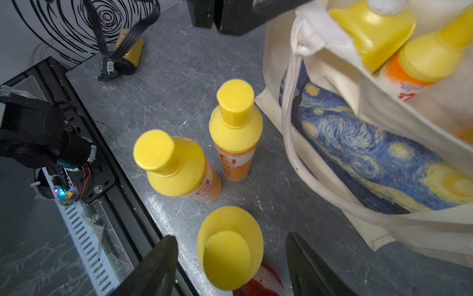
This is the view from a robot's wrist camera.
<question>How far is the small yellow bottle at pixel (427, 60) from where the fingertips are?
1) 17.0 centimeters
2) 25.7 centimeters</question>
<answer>2)</answer>
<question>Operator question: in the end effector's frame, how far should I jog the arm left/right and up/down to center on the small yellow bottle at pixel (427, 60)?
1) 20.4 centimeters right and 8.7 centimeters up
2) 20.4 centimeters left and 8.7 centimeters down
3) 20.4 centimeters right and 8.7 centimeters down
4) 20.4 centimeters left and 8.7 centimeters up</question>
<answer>1)</answer>
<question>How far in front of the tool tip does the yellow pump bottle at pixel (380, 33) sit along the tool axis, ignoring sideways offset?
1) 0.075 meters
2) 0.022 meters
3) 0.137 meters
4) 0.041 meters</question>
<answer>3)</answer>
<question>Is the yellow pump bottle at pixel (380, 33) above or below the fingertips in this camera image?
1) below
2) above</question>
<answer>2)</answer>
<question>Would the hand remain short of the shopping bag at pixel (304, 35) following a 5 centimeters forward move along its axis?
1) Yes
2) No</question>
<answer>1)</answer>
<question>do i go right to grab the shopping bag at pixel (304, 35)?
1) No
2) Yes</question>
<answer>2)</answer>
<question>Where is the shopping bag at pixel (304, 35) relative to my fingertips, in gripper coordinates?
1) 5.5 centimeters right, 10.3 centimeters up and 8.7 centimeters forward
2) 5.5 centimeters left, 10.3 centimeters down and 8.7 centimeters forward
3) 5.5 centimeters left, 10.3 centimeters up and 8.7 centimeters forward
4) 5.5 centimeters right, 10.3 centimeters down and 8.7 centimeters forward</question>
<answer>1)</answer>
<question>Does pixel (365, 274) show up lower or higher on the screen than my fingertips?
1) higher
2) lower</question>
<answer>2)</answer>
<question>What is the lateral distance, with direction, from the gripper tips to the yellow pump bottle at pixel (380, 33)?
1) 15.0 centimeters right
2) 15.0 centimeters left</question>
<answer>1)</answer>
